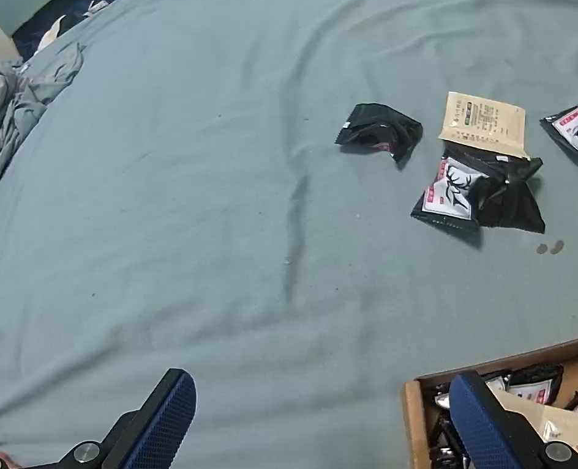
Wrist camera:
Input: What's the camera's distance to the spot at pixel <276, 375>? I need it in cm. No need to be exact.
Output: 28 centimeters
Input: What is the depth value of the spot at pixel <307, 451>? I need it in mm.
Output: 246 millimeters
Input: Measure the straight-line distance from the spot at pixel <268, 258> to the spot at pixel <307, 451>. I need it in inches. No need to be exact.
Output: 6 inches
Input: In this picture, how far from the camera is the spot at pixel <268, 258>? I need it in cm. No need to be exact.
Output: 33 centimeters
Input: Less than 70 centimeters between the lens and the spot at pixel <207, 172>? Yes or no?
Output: Yes
